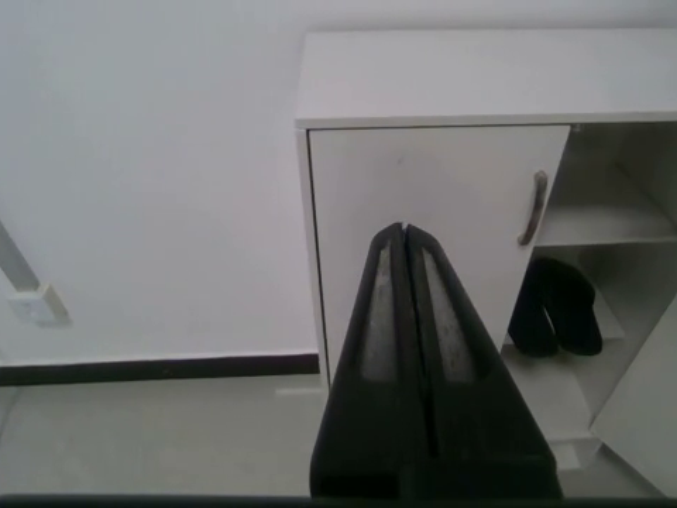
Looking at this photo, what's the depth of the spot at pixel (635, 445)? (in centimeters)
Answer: 71.6 centimeters.
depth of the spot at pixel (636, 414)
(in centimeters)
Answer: 68.7 centimeters.
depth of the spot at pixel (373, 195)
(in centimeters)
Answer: 43.2 centimeters.
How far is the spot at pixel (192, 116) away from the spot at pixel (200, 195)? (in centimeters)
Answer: 13.0 centimeters.
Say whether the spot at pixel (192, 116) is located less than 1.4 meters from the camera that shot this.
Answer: Yep.
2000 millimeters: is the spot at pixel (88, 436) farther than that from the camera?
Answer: Nope.
